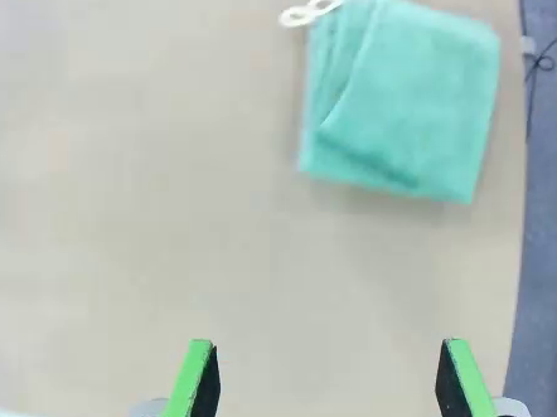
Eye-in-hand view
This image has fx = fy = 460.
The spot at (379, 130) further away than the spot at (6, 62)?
No
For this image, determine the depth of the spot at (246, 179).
About 47.3 cm
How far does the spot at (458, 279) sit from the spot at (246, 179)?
About 24.9 cm
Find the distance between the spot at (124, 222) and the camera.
About 48.2 cm
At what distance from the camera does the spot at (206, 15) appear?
About 47.1 cm
